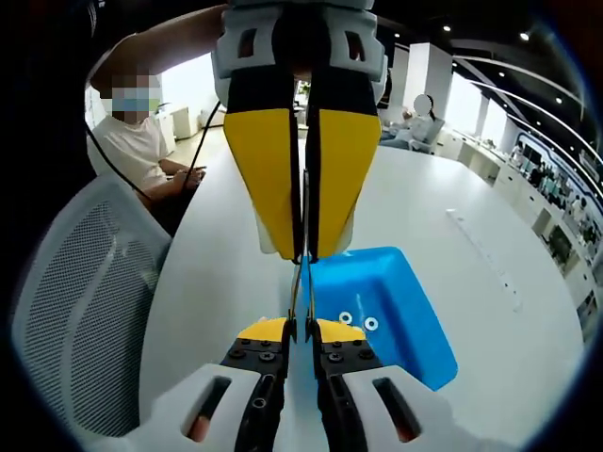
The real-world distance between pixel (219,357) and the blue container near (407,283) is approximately 21.6 cm.
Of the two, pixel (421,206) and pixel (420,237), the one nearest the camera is pixel (420,237).
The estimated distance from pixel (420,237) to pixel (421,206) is 11.9 cm.
